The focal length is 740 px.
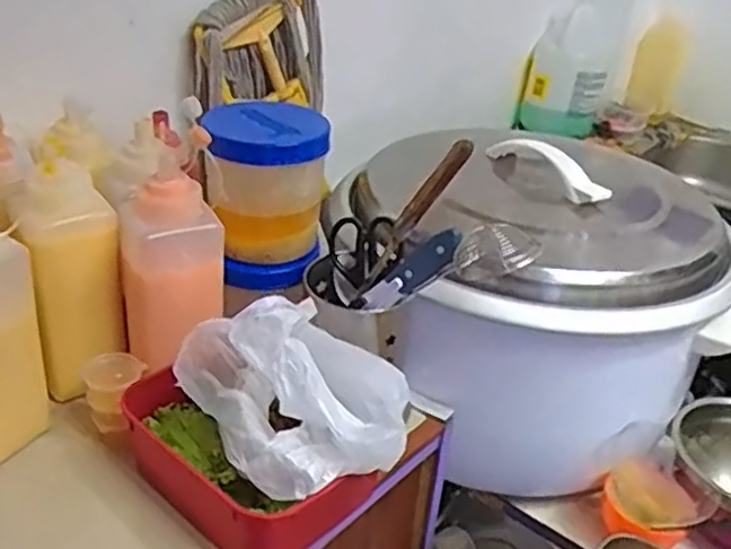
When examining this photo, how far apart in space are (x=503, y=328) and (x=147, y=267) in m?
0.334

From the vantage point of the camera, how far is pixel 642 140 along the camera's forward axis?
1.632m

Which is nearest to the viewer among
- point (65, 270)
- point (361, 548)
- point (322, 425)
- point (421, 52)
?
point (322, 425)

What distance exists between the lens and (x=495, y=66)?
4.994 ft

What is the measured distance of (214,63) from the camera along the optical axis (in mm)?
863

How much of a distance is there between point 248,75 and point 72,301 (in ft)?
1.327

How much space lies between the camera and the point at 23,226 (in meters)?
0.576

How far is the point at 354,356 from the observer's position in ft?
1.891

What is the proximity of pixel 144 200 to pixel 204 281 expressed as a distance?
8.8cm

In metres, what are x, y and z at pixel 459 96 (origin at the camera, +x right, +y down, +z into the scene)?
(0.187, -0.354, 1.495)

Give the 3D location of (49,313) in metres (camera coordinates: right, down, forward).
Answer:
(-0.274, 0.034, 0.628)

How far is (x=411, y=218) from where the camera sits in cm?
59.7

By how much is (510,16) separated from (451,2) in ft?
0.569

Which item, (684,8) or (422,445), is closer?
(422,445)

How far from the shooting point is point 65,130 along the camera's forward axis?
2.274 feet

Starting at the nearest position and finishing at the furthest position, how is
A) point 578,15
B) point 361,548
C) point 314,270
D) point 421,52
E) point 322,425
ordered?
1. point 322,425
2. point 314,270
3. point 361,548
4. point 421,52
5. point 578,15

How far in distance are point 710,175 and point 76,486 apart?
1513mm

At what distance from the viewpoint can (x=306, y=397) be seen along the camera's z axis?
0.556 m

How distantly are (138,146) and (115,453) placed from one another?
0.285 meters

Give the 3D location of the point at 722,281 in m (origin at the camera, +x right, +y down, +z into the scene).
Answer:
(0.343, 0.007, 0.739)

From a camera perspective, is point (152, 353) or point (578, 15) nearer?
point (152, 353)

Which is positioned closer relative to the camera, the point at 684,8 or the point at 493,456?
the point at 493,456

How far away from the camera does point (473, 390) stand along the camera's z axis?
2.419 feet
